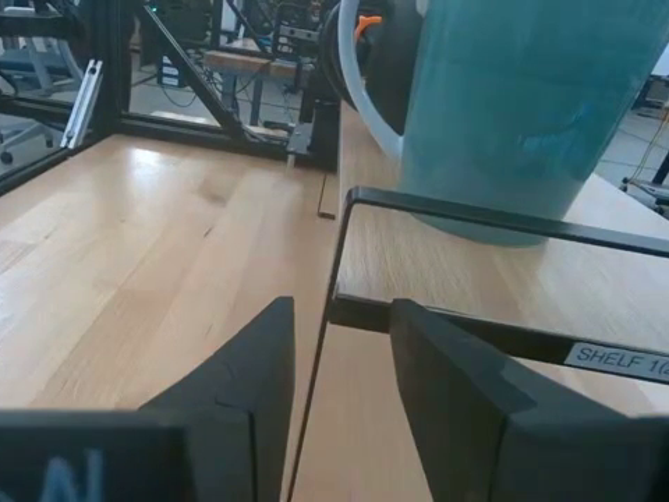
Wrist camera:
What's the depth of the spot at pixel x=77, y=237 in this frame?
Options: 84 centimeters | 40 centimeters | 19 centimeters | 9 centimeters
40 centimeters
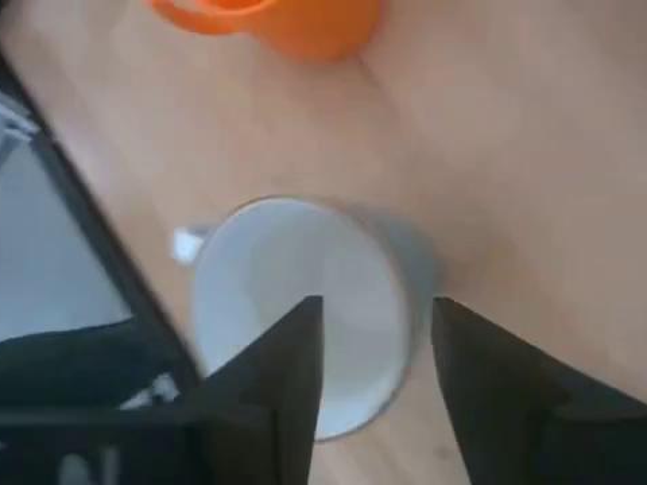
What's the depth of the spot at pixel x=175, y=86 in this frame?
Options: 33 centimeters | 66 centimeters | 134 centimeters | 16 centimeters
33 centimeters
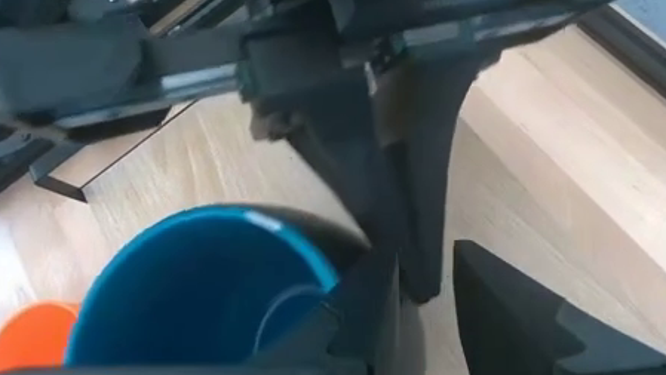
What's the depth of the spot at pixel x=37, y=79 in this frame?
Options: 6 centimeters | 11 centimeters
11 centimeters
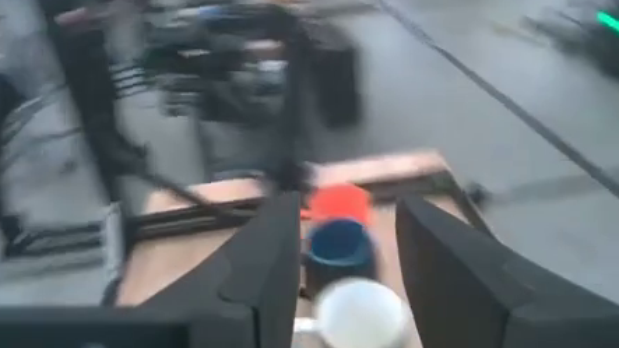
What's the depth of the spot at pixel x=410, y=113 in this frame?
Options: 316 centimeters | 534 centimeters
316 centimeters
